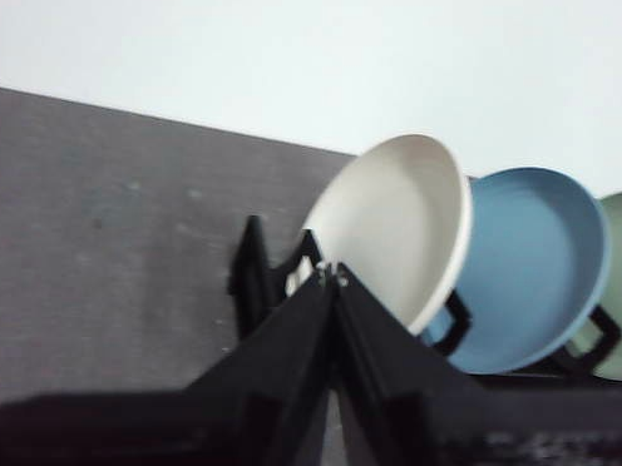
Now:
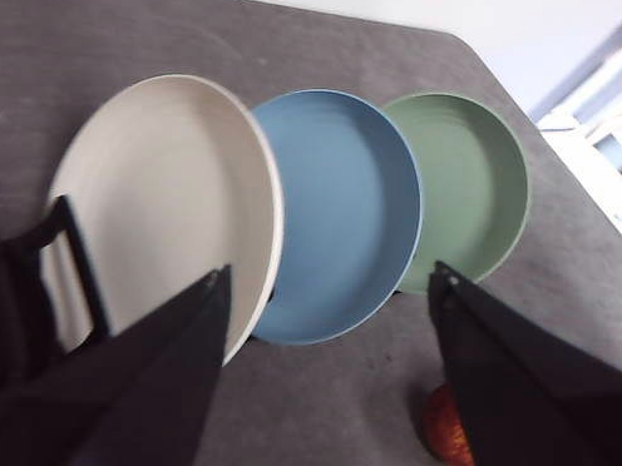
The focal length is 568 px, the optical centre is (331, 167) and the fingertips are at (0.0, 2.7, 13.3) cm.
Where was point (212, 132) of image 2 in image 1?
[419, 178]
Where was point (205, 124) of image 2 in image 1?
[415, 174]
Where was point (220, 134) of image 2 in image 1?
[425, 178]
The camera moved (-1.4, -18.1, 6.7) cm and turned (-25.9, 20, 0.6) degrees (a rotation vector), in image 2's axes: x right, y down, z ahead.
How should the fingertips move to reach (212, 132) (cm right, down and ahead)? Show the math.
Same point in image 1: (419, 178)
Lens distortion: small
Corrected for the turn = (419, 178) rotated by (25.9, -20, -0.6) degrees = (212, -99)
Parallax in y = -99 - 132 = -231 px
Pixels from centre = -99 - 167 = -266 px
Depth = (focal length * move down - pixels from centre * move ahead) / parallax = (568 * (-18.1) - (-266) * 6.7) / (-231) = (-10280.8 - (-1782.2)) / (-231) = -8498.6 / (-231) = 36.8 cm
Right of the camera = (x - centre x) * depth / focal length = (212 - 331) * 36.8 / 568 = -7.7 cm
Down from the camera = (y - centre y) * depth / focal length = (132 - 167) * 36.8 / 568 = -2.3 cm
From the fingertips = (right, down, depth) - fingertips = (-7.7, -2.3, 36.8) - (0.0, 2.7, 13.3) = (-7.7, -5.0, 23.5) cm
Between the fingers? no
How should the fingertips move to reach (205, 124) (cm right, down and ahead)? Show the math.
Same point in image 1: (415, 174)
Lens distortion: small
Corrected for the turn = (415, 174) rotated by (25.9, -20, -0.6) degrees = (208, -104)
Parallax in y = -104 - 124 = -228 px
Pixels from centre = -104 - 167 = -271 px
Depth = (focal length * move down - pixels from centre * move ahead) / parallax = (568 * (-18.1) - (-271) * 6.7) / (-228) = (-10280.8 - (-1815.7)) / (-228) = -8465.1 / (-228) = 37.1 cm
Right of the camera = (x - centre x) * depth / focal length = (205 - 331) * 37.1 / 568 = -8.2 cm
Down from the camera = (y - centre y) * depth / focal length = (124 - 167) * 37.1 / 568 = -2.8 cm
From the fingertips = (right, down, depth) - fingertips = (-8.2, -2.8, 37.1) - (0.0, 2.7, 13.3) = (-8.2, -5.5, 23.8) cm
Between the fingers? no
